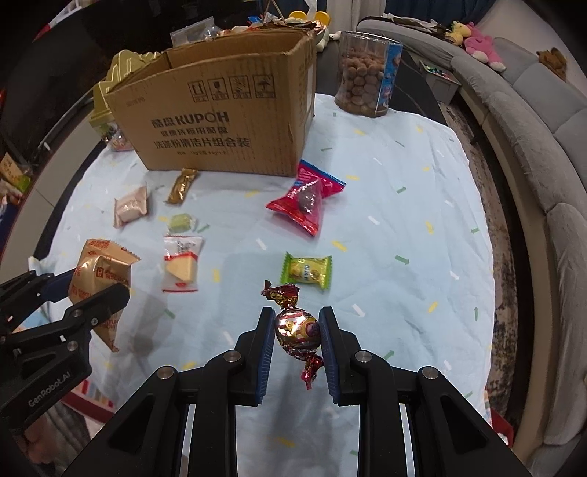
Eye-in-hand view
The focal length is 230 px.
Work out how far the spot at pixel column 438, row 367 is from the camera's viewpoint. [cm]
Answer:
16.4 cm
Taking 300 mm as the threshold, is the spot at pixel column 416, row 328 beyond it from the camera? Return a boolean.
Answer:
False
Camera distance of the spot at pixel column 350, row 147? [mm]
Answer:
279 mm
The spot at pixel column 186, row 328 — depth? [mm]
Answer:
190 mm
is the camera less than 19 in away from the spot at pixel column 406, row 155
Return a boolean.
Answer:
True
